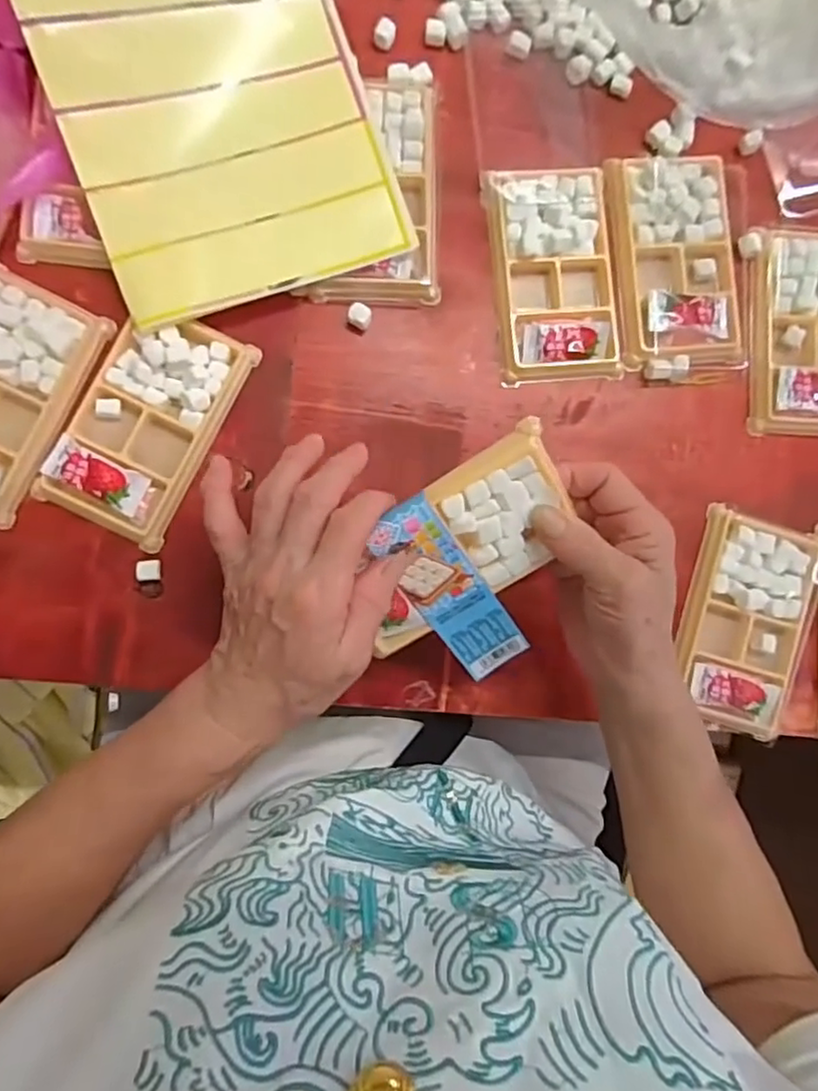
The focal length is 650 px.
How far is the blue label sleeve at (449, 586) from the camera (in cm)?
34.6
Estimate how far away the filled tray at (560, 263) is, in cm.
41.3
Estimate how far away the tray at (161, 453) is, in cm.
38.6
